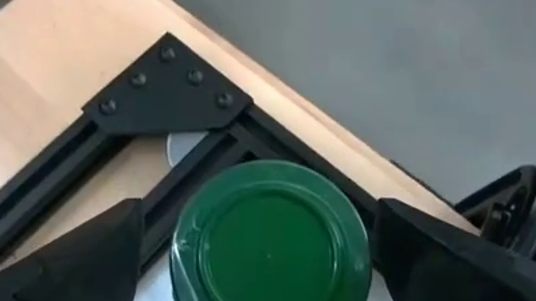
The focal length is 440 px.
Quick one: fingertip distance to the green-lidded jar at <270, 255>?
Something like 14 mm.
